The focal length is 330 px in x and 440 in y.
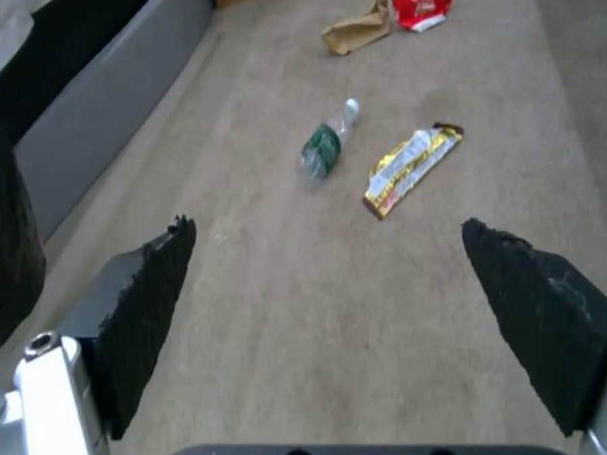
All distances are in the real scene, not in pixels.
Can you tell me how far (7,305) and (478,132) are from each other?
724 millimetres

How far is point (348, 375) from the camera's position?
446 mm

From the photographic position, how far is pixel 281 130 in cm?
80.7

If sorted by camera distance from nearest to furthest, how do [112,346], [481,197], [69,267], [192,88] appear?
[112,346] → [481,197] → [69,267] → [192,88]

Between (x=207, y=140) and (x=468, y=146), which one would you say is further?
(x=207, y=140)

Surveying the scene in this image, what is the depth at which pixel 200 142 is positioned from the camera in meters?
0.896

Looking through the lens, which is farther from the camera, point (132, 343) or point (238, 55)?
point (238, 55)

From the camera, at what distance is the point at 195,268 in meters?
0.647

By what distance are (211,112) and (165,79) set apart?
0.985ft

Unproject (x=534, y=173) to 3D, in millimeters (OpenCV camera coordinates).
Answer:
(368, -65, 519)

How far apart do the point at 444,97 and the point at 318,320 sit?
1.466 ft

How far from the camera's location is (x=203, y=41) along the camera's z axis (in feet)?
4.241

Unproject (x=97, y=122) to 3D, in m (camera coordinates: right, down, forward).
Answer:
(-0.594, -0.227, 0.944)

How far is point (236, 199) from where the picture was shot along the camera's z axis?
28.27 inches

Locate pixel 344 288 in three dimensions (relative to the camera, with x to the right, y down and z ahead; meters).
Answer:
(0.065, 0.072, 0.520)

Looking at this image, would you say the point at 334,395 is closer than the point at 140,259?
No

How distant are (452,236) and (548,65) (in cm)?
37.1

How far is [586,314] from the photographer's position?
0.074 meters

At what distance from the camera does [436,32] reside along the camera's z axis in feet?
2.664

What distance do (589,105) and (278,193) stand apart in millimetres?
563

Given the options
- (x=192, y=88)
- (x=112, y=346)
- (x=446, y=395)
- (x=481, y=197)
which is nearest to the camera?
(x=112, y=346)

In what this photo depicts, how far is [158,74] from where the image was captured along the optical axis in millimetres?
1105

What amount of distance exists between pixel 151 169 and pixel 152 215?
0.530ft
